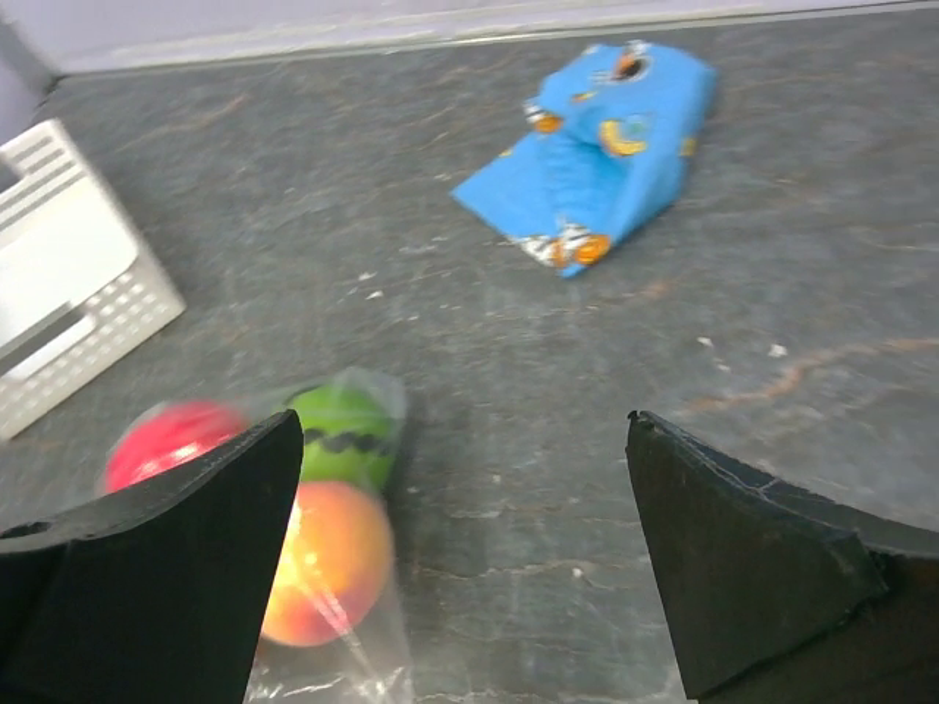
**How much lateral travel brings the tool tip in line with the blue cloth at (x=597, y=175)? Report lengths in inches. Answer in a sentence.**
Compared with the fingertips, the blue cloth at (x=597, y=175) sits off to the side by 4.6in to the right.

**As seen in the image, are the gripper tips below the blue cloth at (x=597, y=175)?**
Yes.

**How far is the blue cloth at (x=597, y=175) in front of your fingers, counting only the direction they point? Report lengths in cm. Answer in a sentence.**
Measured along the approach axis, the fingertips are short of the blue cloth at (x=597, y=175) by 35.5cm.

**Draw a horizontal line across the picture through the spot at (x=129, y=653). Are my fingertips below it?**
No.

